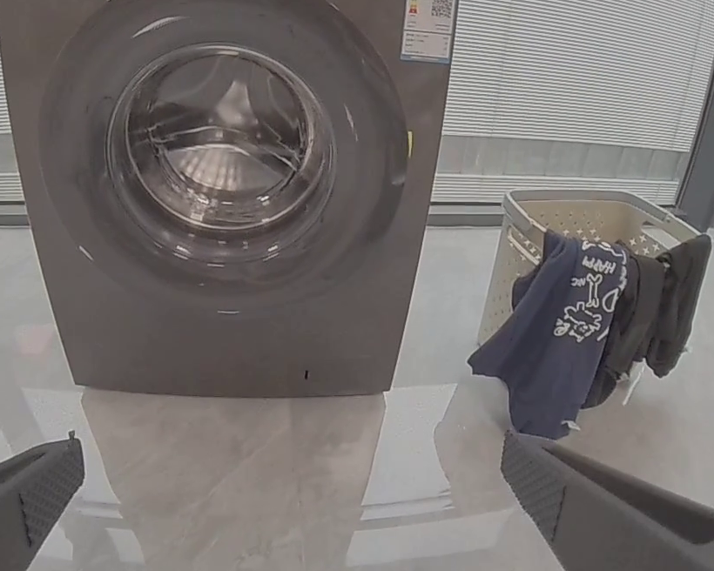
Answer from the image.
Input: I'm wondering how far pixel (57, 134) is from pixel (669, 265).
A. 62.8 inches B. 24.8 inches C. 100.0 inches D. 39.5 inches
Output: D
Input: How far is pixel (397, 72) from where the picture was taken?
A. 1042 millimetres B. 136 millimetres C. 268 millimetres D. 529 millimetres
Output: D
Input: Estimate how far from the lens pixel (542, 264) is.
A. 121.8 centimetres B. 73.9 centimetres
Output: B
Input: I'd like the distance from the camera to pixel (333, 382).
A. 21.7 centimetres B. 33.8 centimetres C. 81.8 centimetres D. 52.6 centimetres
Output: C
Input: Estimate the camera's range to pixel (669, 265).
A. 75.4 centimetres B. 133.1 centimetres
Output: A
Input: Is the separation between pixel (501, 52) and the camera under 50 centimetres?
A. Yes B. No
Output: B
